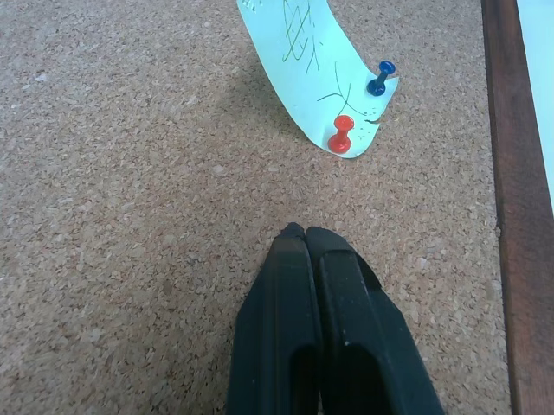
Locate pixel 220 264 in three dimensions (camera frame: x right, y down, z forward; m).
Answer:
(-0.017, 0.016, 0.101)

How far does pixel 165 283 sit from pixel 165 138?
0.177 feet

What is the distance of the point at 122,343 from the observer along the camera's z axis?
88 mm

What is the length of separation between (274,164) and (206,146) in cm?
2.5

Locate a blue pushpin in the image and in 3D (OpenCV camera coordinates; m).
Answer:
[379, 79], at (0.041, -0.053, 0.138)

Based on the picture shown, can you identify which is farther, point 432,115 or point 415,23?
point 415,23

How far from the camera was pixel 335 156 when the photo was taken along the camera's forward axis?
4.91 inches

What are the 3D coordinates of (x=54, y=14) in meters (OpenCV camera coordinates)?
(-0.103, -0.091, 0.156)

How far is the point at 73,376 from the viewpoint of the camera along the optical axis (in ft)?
0.275

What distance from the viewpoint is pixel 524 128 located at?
0.451ft

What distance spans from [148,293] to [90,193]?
0.041 meters

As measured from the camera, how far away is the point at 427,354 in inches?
3.61

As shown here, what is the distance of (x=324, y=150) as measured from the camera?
126 millimetres

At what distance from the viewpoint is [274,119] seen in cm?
13.2

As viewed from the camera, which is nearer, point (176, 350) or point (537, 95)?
point (176, 350)

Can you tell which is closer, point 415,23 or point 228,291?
point 228,291

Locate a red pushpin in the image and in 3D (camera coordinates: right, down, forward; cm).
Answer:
[341, 135], at (2.3, -2.6, 12.2)

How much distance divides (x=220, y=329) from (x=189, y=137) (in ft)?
0.226

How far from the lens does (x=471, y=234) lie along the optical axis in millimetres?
112
